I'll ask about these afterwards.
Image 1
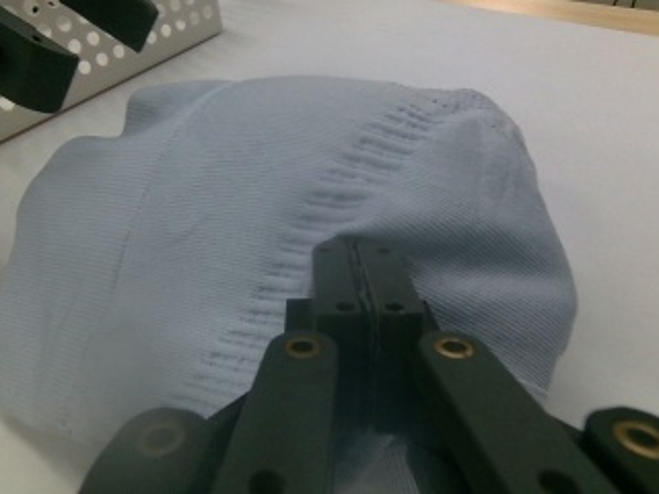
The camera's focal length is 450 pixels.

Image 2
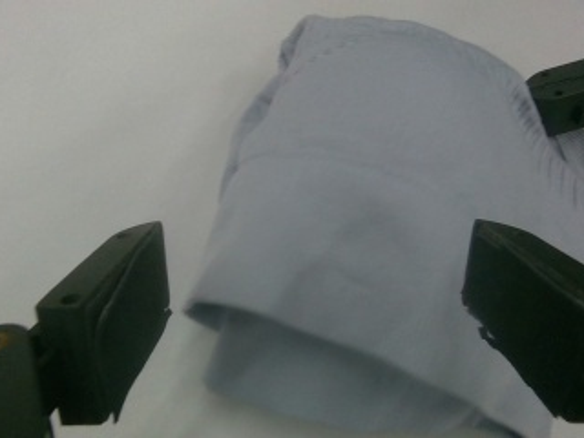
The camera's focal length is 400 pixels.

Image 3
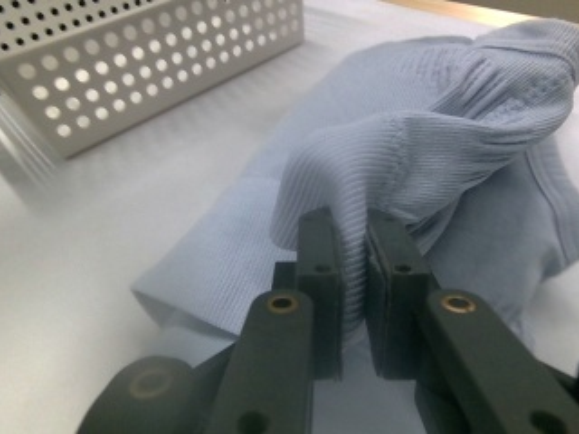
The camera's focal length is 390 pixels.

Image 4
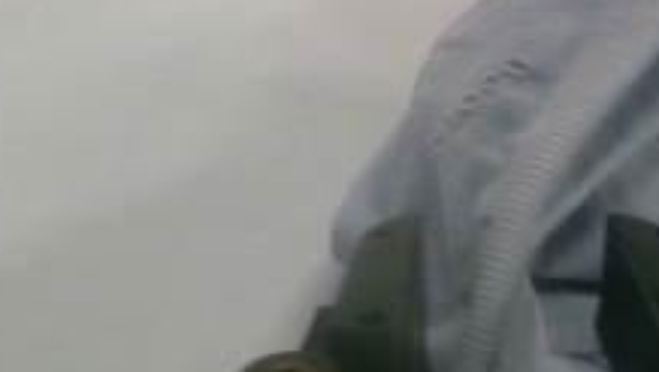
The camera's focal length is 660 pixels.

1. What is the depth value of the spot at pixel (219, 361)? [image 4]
approx. 16.0 cm
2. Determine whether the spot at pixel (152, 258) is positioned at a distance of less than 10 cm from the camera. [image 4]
no
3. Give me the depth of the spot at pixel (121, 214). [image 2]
approx. 18.7 cm
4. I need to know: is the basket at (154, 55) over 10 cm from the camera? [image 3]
yes
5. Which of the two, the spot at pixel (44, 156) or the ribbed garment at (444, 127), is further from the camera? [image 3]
the spot at pixel (44, 156)
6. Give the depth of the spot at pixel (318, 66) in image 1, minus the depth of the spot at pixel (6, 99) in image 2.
12.7 cm
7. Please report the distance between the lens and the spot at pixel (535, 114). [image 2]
approx. 17.6 cm
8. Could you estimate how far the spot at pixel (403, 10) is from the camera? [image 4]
approx. 25.9 cm
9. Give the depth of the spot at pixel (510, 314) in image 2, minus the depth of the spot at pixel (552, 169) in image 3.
-8.9 cm
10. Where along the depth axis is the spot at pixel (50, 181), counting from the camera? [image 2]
approx. 18.7 cm
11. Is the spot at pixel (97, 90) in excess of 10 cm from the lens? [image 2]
yes
